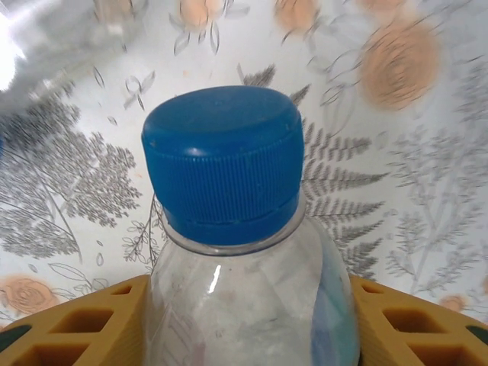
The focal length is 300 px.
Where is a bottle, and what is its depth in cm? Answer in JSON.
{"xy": [249, 289], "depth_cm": 6.3}
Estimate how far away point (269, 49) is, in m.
0.136
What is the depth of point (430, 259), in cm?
19.4
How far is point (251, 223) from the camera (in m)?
0.062
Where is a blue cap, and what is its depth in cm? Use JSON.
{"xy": [224, 145], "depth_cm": 5.3}
